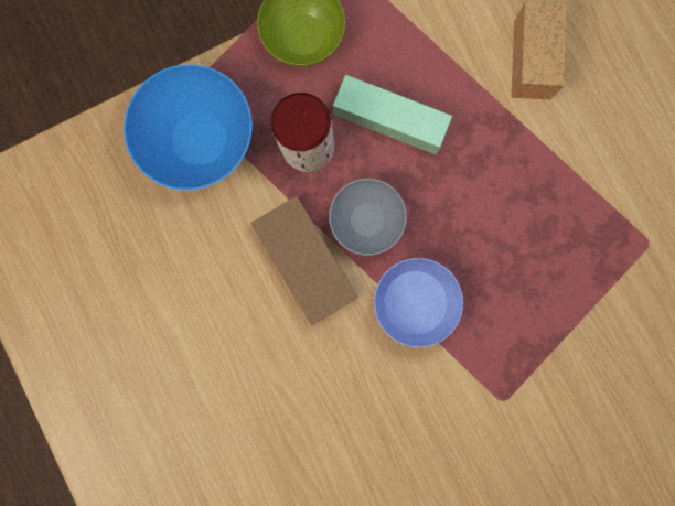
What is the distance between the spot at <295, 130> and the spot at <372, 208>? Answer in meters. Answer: About 0.161 metres.
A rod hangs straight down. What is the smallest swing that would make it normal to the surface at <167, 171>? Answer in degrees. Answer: About 53 degrees.
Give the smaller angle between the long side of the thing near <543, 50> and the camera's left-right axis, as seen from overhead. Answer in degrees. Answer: About 86 degrees.
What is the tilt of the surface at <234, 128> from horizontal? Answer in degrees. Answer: About 48 degrees.
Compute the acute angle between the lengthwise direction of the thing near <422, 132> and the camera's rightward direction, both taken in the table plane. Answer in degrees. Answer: About 22 degrees.
